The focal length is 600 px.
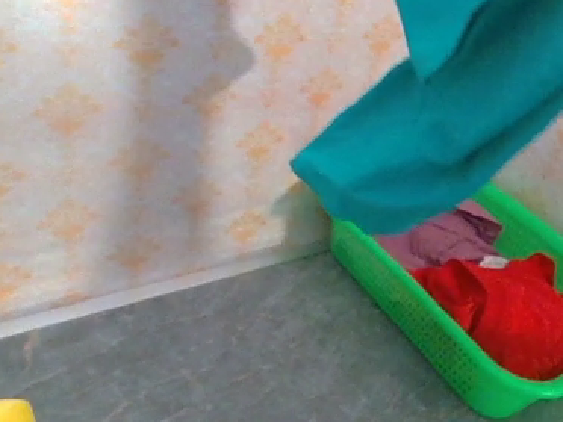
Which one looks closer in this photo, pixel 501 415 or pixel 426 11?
pixel 426 11

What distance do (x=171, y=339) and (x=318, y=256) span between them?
23.8cm

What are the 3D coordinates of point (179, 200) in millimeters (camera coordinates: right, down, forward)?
(-113, -12, 666)

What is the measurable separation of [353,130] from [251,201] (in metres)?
0.350

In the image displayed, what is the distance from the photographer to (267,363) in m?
0.631

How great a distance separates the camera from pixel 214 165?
66.5 cm

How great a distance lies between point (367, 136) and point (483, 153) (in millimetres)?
80

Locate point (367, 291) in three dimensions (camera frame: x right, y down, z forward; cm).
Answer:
(10.6, 9.9, 74.1)

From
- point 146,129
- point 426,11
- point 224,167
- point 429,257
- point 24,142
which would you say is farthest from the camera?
point 429,257

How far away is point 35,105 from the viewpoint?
0.517 m

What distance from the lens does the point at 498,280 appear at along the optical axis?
654 millimetres

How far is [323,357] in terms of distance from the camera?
2.140ft

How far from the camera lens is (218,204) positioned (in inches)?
27.64

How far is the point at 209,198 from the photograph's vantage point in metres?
0.688

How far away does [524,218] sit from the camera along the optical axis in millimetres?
773

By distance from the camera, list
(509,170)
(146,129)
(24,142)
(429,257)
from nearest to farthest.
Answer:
(24,142) → (146,129) → (429,257) → (509,170)

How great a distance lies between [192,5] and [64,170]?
19.7cm

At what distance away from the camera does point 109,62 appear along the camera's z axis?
1.735 ft

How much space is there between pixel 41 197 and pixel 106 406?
0.675ft

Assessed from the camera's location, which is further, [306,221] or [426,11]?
[306,221]

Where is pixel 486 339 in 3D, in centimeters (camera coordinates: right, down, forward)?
(21.0, 13.1, 60.6)

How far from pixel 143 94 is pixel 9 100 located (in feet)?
0.386
